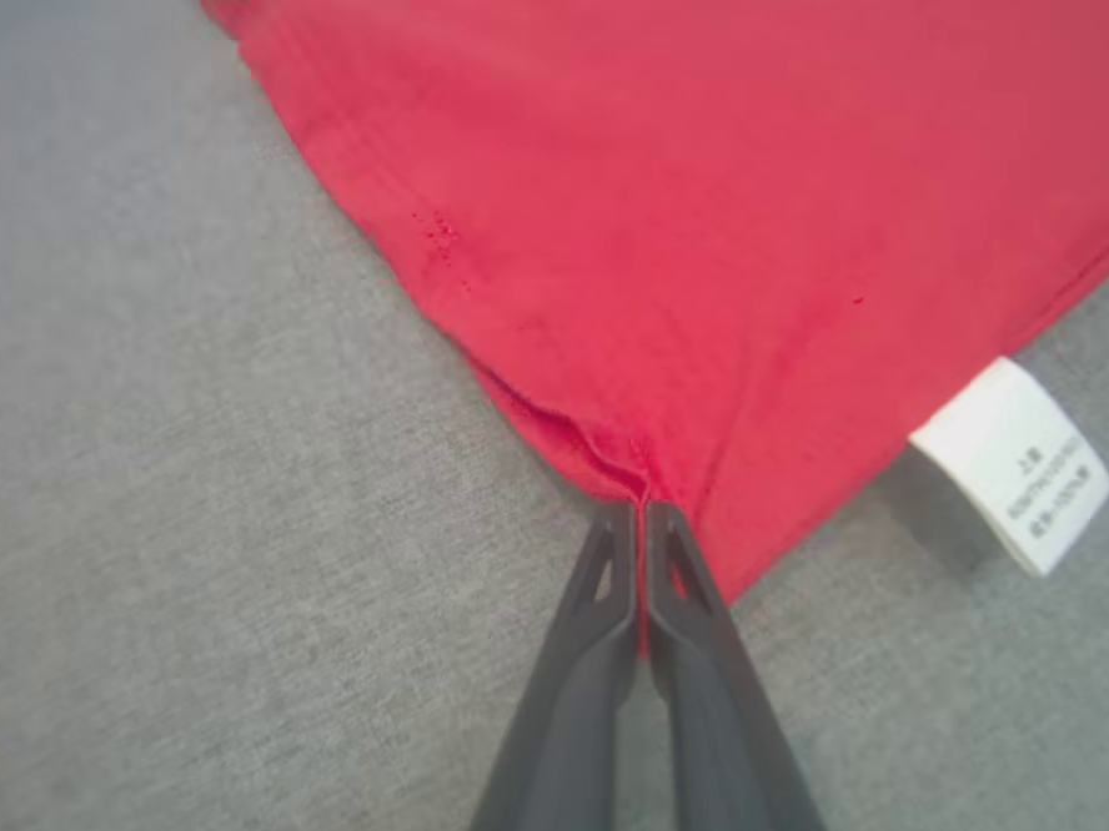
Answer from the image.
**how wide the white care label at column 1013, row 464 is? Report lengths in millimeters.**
Around 30 mm across.

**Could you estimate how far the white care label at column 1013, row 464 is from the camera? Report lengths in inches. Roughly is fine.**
Roughly 4 in from the viewpoint.

